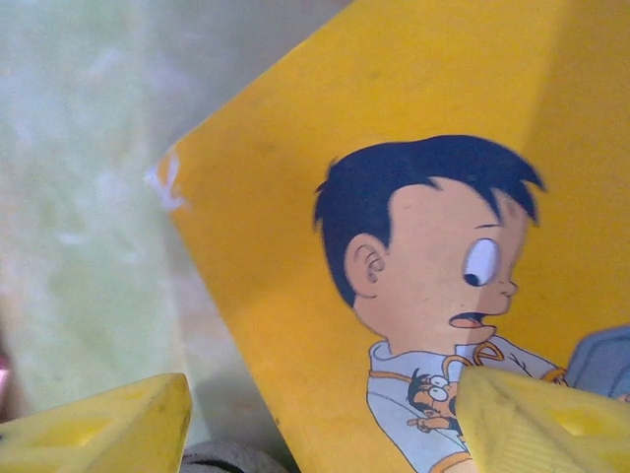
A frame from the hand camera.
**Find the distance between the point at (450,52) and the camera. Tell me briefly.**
Roughly 8.2 cm.

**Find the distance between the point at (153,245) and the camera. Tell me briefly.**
Roughly 13.5 cm.

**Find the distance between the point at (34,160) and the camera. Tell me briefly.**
Roughly 14.9 cm.

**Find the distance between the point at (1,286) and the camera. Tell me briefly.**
Roughly 17.9 cm.

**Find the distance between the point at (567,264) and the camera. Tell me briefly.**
Roughly 8.2 cm.

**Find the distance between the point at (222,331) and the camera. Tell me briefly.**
Roughly 13.1 cm.

